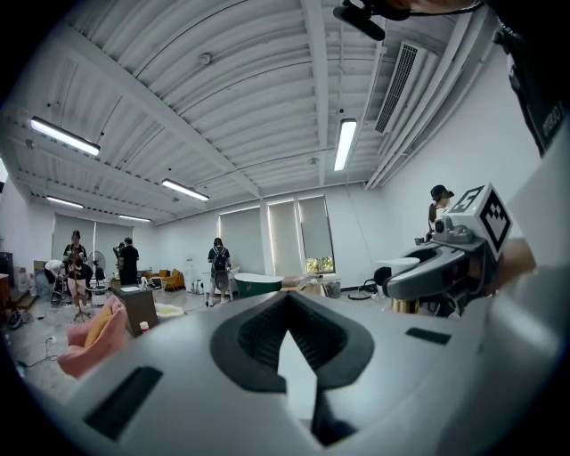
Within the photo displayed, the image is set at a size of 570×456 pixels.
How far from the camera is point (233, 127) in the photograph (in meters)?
1.564

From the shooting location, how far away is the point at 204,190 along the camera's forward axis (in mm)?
3201

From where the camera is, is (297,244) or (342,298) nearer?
(342,298)

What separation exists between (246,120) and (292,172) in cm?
164.7

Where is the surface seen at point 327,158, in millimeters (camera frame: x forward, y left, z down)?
(2522, -850, -1401)

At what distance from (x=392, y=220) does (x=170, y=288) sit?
23.695 ft

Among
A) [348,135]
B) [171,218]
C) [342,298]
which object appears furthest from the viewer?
[171,218]

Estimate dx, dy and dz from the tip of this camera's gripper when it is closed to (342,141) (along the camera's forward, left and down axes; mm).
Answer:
(1496, -780, -1254)

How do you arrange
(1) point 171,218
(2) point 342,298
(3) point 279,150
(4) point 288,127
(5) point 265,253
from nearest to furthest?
(4) point 288,127, (3) point 279,150, (2) point 342,298, (5) point 265,253, (1) point 171,218

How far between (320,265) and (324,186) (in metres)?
2.123

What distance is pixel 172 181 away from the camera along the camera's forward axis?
6.530ft

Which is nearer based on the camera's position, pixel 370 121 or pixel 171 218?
pixel 370 121

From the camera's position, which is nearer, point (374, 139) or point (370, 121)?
point (370, 121)

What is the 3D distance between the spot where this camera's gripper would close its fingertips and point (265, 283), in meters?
3.047

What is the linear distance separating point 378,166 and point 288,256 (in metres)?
3.088

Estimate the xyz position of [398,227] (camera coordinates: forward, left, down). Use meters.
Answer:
(2.666, -2.694, 0.010)

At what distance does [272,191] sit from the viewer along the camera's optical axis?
3.617m

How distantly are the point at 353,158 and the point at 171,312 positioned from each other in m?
4.659

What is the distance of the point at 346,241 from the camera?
332.2 centimetres

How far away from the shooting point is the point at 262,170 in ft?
9.129

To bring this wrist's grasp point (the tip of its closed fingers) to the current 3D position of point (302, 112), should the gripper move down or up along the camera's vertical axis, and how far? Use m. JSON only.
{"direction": "up", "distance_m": 1.557}

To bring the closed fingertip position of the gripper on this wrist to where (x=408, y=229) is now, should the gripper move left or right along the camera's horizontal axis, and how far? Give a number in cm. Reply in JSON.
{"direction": "right", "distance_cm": 262.2}

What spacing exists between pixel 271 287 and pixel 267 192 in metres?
2.443

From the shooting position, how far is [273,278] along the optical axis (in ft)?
10.400

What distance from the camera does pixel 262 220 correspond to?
388.5 centimetres

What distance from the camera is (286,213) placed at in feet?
12.691

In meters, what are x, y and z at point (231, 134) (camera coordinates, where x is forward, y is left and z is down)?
(1.665, 0.804, -1.372)
